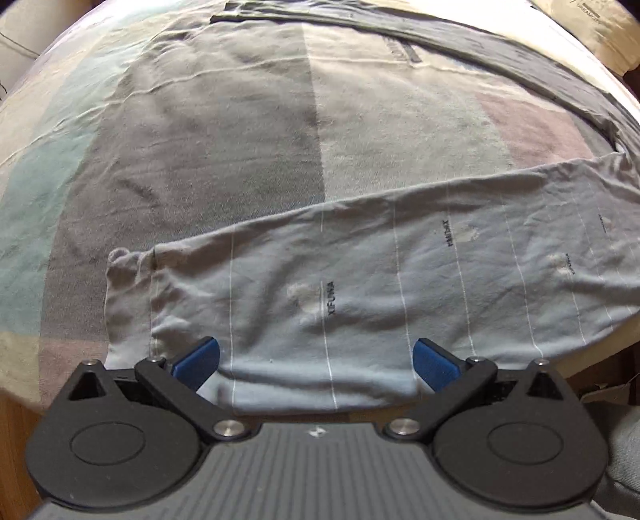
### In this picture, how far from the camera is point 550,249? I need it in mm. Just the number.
176

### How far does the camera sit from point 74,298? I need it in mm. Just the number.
168

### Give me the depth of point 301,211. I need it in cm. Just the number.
18.2

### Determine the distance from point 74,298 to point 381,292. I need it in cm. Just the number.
21.8

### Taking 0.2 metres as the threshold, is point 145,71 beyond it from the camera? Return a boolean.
True

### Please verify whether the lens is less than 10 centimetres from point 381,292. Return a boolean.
False

